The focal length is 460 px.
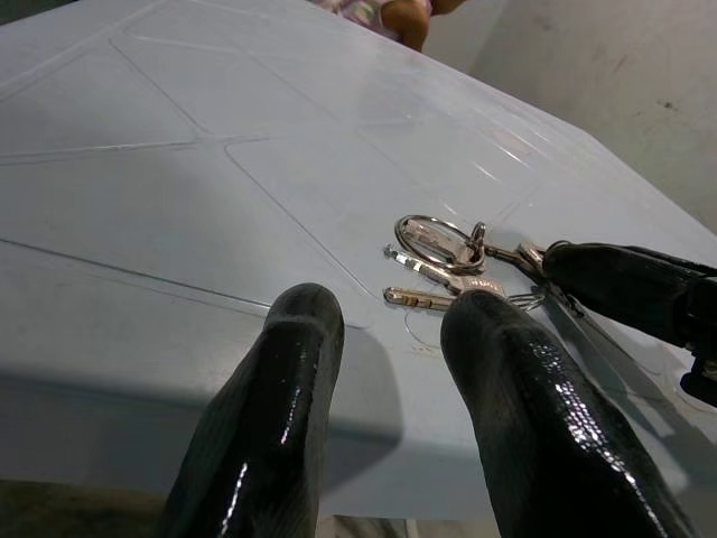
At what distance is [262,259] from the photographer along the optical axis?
145 millimetres

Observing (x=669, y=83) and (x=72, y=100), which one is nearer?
(x=72, y=100)

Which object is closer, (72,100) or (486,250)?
(72,100)

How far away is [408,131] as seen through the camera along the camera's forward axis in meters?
0.347

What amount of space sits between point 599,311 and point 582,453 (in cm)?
16.9

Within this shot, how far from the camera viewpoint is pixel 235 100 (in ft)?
0.815

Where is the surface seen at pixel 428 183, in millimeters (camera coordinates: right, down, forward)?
(39, -51, 272)

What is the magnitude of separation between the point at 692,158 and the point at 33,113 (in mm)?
1105

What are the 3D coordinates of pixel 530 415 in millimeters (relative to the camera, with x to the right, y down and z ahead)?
(24, 21, 65)

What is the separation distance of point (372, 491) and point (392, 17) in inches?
36.99

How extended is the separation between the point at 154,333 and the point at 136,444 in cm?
2.5

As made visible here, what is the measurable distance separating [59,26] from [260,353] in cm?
24.6

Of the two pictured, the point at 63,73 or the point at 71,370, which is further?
the point at 63,73

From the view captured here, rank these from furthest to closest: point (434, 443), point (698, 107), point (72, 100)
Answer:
point (698, 107)
point (72, 100)
point (434, 443)

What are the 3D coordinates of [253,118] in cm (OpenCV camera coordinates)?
(-5.7, -7.8, 23.7)

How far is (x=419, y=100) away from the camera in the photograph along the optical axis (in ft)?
1.514

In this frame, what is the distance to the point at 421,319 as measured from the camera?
0.156m

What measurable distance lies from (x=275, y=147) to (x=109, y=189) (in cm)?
9.4

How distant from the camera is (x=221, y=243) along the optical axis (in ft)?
0.465

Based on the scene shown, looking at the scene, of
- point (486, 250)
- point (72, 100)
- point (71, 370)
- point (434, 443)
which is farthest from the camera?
point (486, 250)

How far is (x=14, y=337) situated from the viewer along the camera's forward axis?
0.089 metres

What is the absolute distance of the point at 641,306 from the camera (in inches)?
7.40

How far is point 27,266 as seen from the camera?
10.3 centimetres
